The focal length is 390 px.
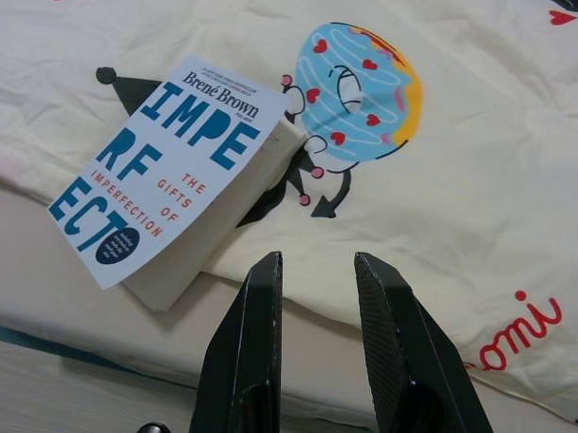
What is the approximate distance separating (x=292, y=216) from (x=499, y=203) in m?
0.156

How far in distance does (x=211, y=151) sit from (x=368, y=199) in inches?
5.07

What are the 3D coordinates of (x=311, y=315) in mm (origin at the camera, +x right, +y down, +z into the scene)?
(18, 78, 305)

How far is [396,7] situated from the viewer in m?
0.360

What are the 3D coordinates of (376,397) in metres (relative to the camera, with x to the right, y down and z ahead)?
(0.019, 0.040, 0.085)

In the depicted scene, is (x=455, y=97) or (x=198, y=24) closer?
(x=455, y=97)

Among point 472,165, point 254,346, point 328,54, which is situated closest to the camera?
point 254,346

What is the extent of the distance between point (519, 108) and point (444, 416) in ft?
1.055

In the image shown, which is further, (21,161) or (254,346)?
(21,161)

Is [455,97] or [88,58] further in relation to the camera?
[88,58]

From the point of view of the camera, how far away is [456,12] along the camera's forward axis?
357mm

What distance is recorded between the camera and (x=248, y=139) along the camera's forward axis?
0.964ft

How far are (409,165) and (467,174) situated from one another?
4.3cm

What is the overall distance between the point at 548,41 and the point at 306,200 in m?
0.262

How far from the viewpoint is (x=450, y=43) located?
34.2cm

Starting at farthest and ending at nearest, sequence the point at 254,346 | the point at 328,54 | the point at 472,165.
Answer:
the point at 328,54, the point at 472,165, the point at 254,346

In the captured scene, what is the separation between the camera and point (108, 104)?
0.355 metres

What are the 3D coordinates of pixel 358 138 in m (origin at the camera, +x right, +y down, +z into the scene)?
(0.058, -0.066, 0.321)

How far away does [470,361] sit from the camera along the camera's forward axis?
10.53 inches

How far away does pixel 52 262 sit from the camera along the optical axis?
33.7 centimetres

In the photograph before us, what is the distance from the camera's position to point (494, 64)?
333 millimetres

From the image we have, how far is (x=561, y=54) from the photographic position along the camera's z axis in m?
0.336

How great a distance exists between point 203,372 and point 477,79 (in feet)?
1.126
